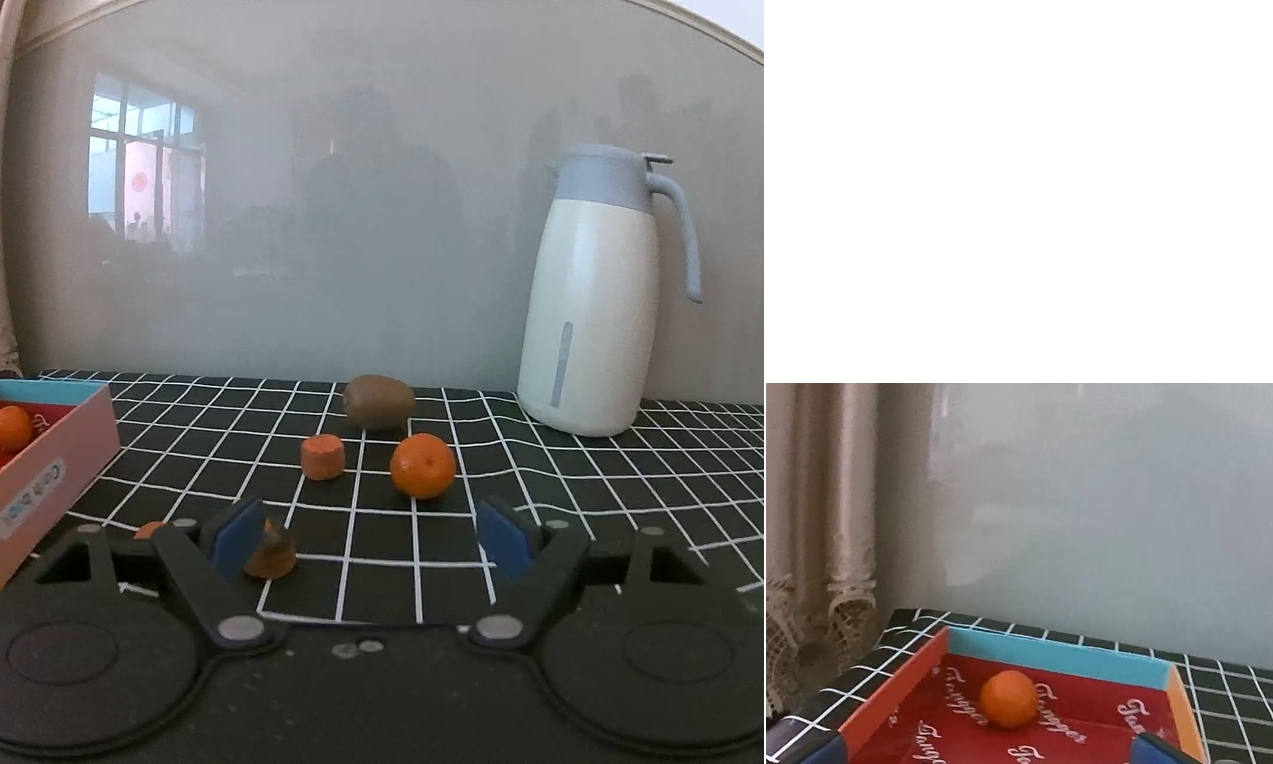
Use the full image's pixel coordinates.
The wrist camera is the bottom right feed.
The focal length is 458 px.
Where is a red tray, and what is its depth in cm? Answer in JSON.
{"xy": [1055, 664], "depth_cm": 31.8}
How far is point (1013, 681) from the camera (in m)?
0.30
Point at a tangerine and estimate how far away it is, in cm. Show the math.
Position in the image: (1009, 699)
Edge pixels: (981, 713), (1036, 687)
Size in the image = √((1036 - 981)² + (713 - 687)²) = 61 px
Actual size ≈ 4.0 cm
Depth = focal length × actual size / size in the image = 458 × 4.0 / 61 = 30.0 cm
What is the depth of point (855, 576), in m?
0.54
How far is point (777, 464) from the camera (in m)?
0.44
